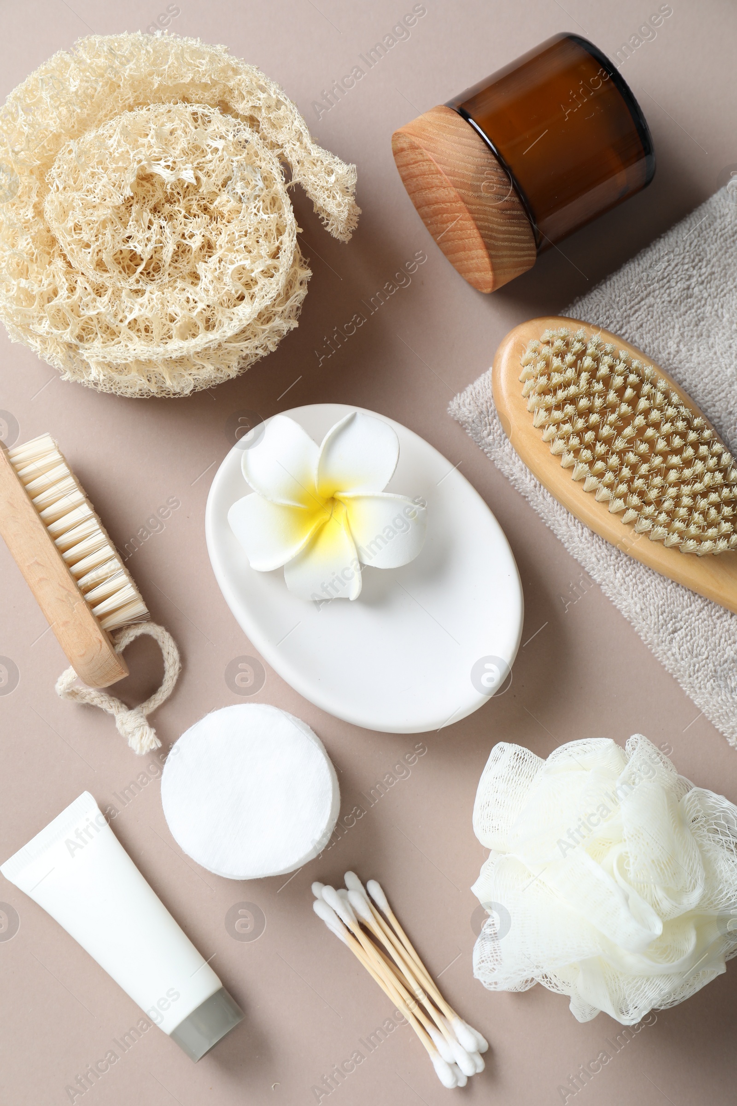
Q: Work out how long the wooden swab stick @ <390, 992> is. Answer in inches.
A: 2.9
Q: The wooden jar lid length? Answer in inches.
A: 2.2
Q: Can you estimate how wide the amber glass jar actually is? Answer in inches.
A: 2.0
Q: What does the cotton swab @ <400, 973> measure lengthwise? Answer in inches.
A: 3.1
